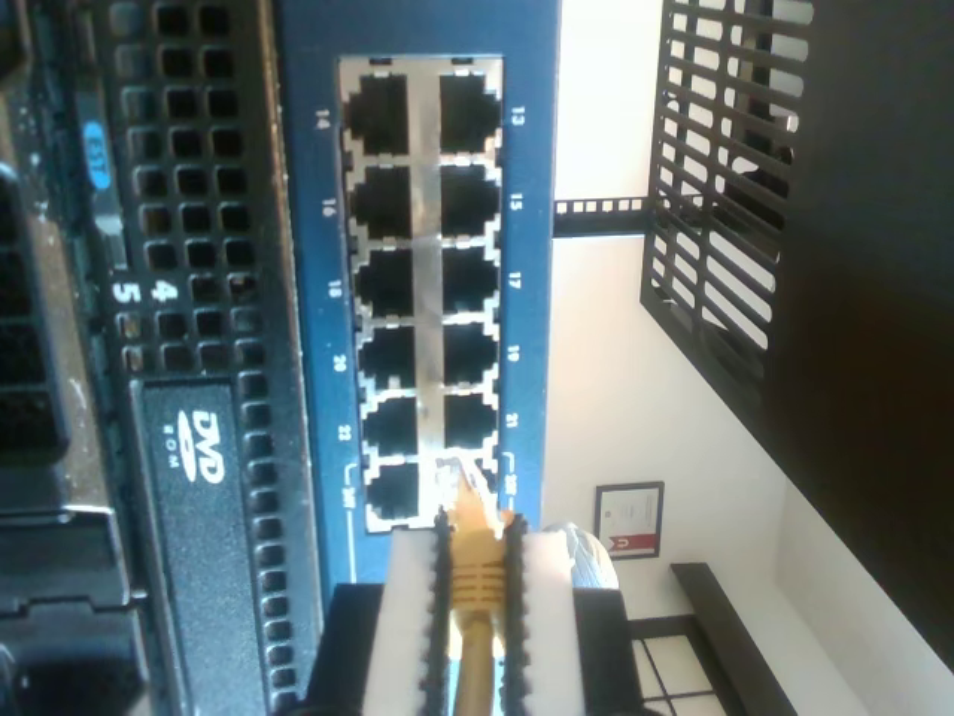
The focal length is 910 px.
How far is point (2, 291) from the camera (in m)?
0.13
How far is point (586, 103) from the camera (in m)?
2.80
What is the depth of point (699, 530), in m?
4.79
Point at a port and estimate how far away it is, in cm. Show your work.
Position in the image: (468, 108)
Endpoints: (470, 75), (470, 152)
Size in pixels = 152 - 75 = 77 px
Actual size: about 1.2 cm
Depth = focal length * actual size / size in pixels = 910 * 1.2 / 77 = 14.2 cm
